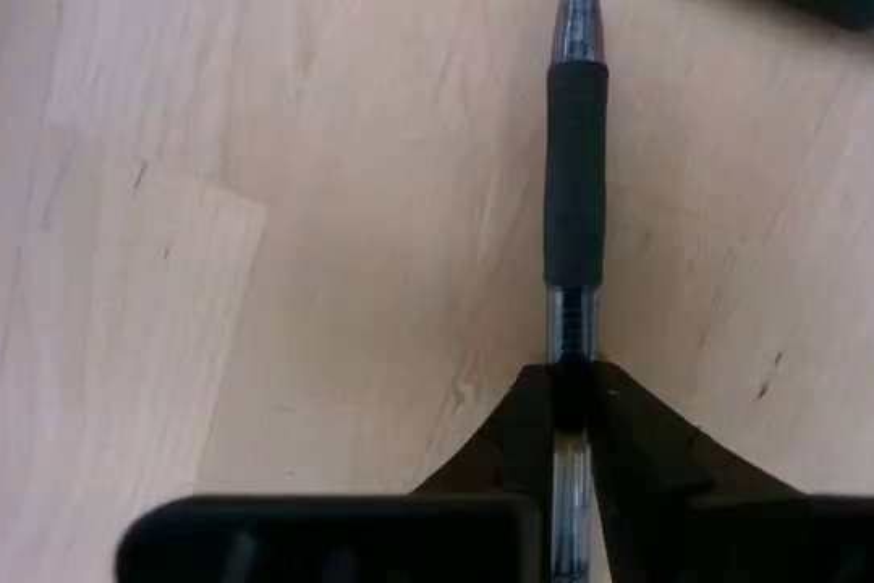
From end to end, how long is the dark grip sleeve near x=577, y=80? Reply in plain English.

About 0.035 metres, I think.

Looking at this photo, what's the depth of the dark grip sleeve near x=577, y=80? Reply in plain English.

Estimated at 0.081 metres.

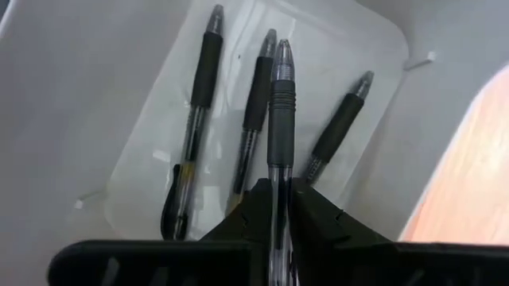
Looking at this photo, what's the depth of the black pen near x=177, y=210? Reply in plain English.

Estimated at 0.143 metres.

